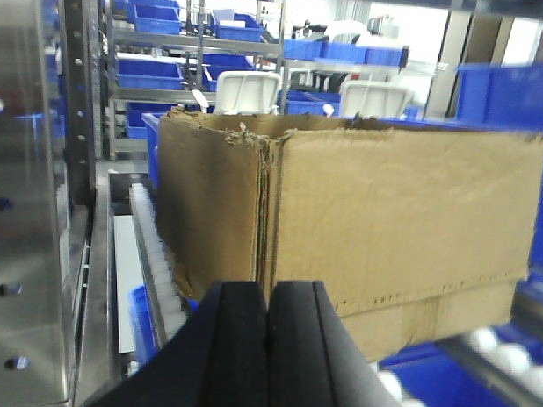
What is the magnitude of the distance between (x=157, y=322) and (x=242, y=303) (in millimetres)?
390

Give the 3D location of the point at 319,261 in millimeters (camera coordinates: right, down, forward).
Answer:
(36, 44, 327)

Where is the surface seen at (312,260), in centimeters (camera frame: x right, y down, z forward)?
(3.0, 4.2, 32.4)

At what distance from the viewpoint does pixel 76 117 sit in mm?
757

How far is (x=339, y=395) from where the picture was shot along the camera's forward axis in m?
0.070

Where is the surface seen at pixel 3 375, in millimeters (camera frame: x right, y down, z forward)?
(-153, 98, 249)

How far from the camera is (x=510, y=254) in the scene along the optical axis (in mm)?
449

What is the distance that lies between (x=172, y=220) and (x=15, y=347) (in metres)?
0.270

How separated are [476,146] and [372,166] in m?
0.109

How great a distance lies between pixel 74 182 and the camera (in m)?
0.777

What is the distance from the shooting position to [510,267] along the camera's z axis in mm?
451

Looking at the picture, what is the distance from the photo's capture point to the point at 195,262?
16.86 inches

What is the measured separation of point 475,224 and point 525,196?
7.2cm

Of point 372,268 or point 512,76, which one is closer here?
point 372,268

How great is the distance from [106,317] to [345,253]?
0.758 feet

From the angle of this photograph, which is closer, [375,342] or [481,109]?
[375,342]

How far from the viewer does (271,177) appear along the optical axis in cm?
29.4

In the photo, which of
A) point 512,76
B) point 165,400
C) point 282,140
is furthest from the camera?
point 512,76

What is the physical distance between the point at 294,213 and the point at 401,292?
13.7 centimetres

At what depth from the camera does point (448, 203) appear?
0.381 metres

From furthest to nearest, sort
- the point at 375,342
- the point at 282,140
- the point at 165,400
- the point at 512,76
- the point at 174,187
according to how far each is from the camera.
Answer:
the point at 512,76, the point at 174,187, the point at 375,342, the point at 282,140, the point at 165,400

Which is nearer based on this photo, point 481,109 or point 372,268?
point 372,268

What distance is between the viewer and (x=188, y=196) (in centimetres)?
44.0
